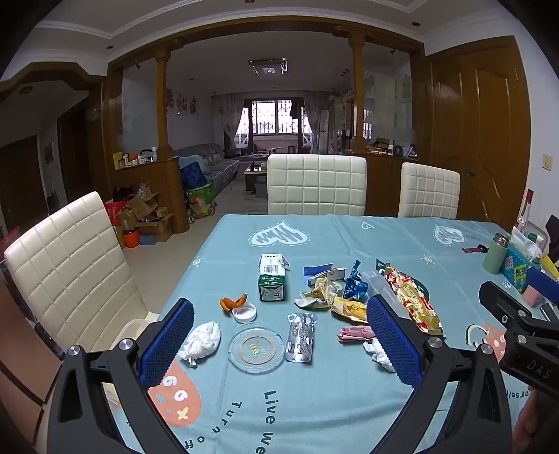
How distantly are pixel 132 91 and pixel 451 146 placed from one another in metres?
3.53

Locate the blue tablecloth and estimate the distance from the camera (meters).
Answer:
[349,401], 0.204 meters

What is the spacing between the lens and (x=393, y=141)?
2.15 meters

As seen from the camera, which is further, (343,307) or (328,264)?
(328,264)

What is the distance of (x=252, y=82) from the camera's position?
3.97m

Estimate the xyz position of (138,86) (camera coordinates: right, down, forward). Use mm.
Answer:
(-1773, -1894, 1745)

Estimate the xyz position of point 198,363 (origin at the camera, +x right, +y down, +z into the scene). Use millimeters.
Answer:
(-117, 182, 256)

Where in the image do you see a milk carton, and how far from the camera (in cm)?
(272, 282), 36.9 cm

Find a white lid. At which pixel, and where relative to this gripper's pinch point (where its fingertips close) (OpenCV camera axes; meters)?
[244, 312], offset (-0.059, 0.092, 0.215)

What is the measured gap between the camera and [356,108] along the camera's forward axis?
1.73 m

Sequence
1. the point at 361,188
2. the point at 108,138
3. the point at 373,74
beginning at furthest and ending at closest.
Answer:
1. the point at 373,74
2. the point at 108,138
3. the point at 361,188

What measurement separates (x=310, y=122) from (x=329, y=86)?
113.7 cm

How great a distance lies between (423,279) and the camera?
0.41 metres

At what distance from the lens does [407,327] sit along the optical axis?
0.08 metres

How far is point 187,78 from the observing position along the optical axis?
3.09m

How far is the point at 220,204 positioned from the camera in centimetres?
306.5

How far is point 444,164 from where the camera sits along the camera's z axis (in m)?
1.49

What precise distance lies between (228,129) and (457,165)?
5.34m

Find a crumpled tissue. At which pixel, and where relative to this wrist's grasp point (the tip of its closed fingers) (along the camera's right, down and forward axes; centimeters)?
(204,340), offset (-11.0, 11.5, 14.3)

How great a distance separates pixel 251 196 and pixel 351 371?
3.26 meters

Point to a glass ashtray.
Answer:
(256, 349)

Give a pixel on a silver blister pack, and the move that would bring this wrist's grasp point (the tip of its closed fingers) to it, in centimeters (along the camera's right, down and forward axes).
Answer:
[300, 337], offset (3.2, 11.8, 17.4)

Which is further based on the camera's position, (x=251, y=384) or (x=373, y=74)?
(x=373, y=74)
